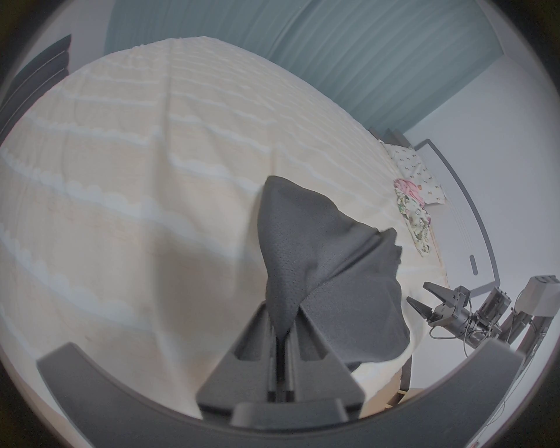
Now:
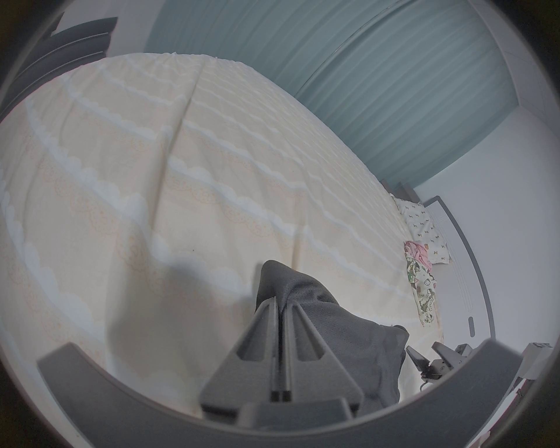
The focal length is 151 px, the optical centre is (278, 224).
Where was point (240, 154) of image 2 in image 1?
[219, 106]
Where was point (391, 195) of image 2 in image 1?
[380, 141]
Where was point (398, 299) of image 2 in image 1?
[386, 219]
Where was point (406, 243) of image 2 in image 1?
[395, 181]
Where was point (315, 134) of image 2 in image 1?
[288, 88]
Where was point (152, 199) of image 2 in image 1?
[163, 134]
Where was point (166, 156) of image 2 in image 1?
[165, 113]
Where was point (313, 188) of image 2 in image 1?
[286, 125]
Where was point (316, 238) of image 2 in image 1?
[290, 155]
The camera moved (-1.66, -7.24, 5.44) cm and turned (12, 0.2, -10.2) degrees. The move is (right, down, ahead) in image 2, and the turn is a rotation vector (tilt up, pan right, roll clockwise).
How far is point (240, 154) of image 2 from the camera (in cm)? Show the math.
In image 1: (219, 106)
Lens distortion: too large to triangulate
Depth by eye ≈ 18.2 cm
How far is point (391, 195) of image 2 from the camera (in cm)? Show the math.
In image 1: (380, 141)
Lens distortion: too large to triangulate
Depth by eye ≈ 124.7 cm
